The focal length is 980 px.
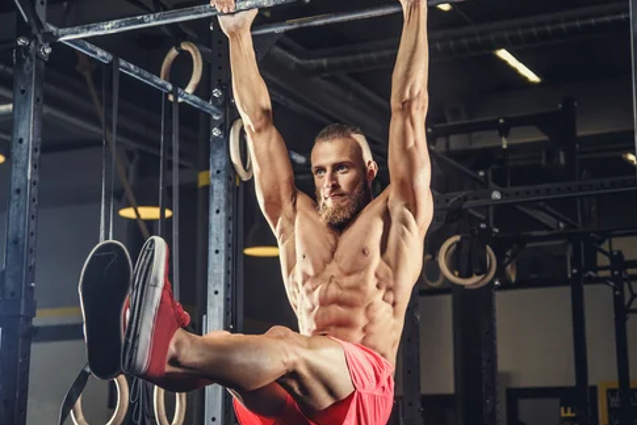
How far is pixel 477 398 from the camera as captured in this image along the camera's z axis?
786 centimetres

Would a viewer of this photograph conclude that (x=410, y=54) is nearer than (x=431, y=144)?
Yes

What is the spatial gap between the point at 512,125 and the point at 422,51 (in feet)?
14.7

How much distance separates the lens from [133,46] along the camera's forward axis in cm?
841

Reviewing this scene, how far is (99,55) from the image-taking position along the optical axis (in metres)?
4.11

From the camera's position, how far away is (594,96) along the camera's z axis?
386 inches

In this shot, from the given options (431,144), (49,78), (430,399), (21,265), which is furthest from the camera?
(430,399)

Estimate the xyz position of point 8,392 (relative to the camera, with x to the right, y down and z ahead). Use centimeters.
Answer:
(-110, 64, 349)

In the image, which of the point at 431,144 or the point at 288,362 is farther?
the point at 431,144

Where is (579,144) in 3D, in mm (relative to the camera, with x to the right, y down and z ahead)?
(2768, -716, 10294)

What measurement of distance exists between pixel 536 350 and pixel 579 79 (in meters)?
4.39

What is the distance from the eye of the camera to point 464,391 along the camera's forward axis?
8.02 metres

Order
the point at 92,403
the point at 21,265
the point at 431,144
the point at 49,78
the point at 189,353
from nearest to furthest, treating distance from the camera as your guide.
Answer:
the point at 189,353
the point at 21,265
the point at 431,144
the point at 49,78
the point at 92,403

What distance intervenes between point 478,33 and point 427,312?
661 cm

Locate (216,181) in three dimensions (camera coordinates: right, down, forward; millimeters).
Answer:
(-451, -136, 4307)

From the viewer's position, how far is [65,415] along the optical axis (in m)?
3.38

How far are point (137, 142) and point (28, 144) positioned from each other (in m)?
6.73

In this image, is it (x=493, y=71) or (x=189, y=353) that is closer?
(x=189, y=353)

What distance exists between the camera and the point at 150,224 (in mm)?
11049

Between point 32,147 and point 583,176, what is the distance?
8.16 meters

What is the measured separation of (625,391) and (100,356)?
7174 mm

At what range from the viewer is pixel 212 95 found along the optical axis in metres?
4.39

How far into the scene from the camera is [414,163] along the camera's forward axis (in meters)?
3.77
